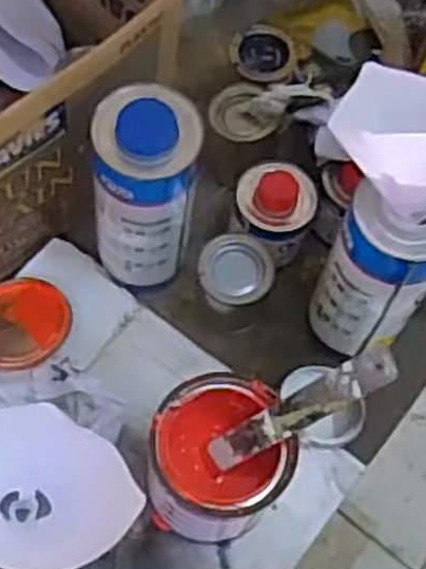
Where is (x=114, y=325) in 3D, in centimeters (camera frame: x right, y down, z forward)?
(-9.0, 3.8, 76.1)

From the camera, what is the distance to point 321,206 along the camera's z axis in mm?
774

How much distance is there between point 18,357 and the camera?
0.713 metres

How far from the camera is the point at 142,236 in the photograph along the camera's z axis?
2.273ft

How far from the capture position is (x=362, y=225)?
0.618m

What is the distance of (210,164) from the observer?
846 millimetres

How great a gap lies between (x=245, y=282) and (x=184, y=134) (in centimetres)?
15.3

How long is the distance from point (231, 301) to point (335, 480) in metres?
0.177

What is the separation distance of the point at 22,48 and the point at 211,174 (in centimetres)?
21.5

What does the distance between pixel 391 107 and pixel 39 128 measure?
0.850 feet

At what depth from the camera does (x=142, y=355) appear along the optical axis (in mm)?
760

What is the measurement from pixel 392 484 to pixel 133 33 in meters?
0.995

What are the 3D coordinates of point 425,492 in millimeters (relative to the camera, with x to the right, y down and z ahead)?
(358, 352, 1422)

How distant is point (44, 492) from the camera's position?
59.4cm

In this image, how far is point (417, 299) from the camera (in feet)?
2.237

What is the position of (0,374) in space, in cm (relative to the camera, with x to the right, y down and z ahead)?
(-18.2, 7.7, 70.8)

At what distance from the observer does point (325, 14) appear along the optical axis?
35.88 inches

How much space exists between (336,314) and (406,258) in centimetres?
11.8
